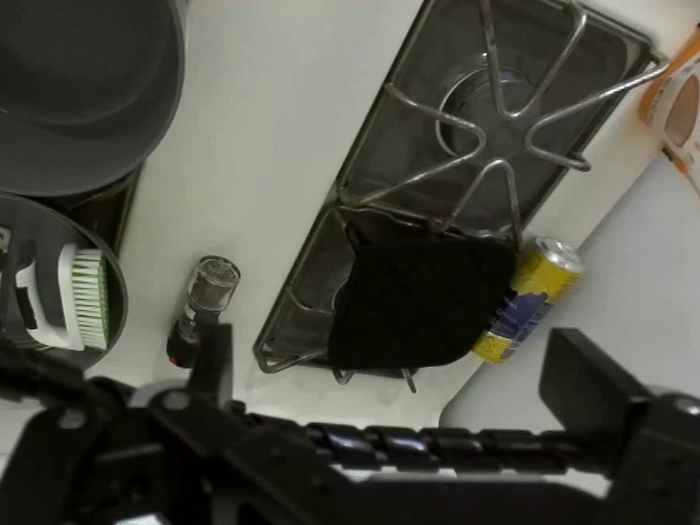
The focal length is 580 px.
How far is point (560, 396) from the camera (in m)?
0.151
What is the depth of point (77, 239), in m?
0.455
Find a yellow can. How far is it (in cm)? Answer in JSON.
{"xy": [528, 299], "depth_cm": 60.3}
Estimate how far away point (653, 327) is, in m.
0.544
